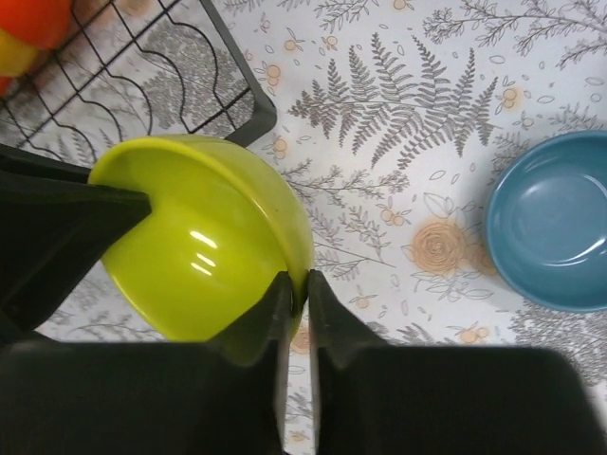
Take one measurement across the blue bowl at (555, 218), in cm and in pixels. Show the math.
Real size ≈ 10.8 cm
Edge pixels: (546, 140), (546, 306)
Size in the image = 306 - 140 = 166 px
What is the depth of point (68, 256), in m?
0.16
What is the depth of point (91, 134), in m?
0.35
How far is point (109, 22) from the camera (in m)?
0.33
